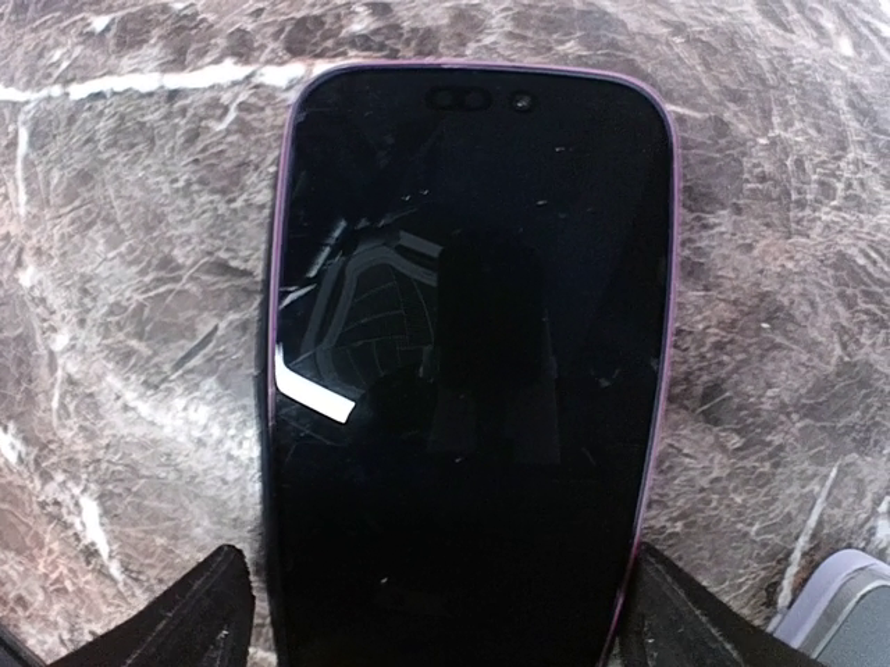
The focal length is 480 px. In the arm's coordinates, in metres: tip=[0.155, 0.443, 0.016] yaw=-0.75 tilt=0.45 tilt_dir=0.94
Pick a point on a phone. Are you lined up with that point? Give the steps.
Phone: at (465, 336)
Where the gripper would land: (434, 576)
Offset right in the picture ≈ 0.007 m
Offset up in the picture ≈ 0.051 m
Picture right, in the arm's axes = (cos(yaw), sin(yaw)) = (cos(-0.75), sin(-0.75)) = (0.732, -0.682)
Picture up, in the arm's axes = (-sin(yaw), cos(yaw)) = (0.682, 0.732)
Move = offset right * picture right + offset up * picture up = 0.007 * (0.732, -0.682) + 0.051 * (0.682, 0.732) = (0.040, 0.033) m
New position = tip + move = (0.155, 0.443) + (0.040, 0.033) = (0.195, 0.476) m
Distance to move = sqrt(0.040^2 + 0.033^2) = 0.052 m
Lined up (within 0.02 m)? 0.052 >= 0.02, so no
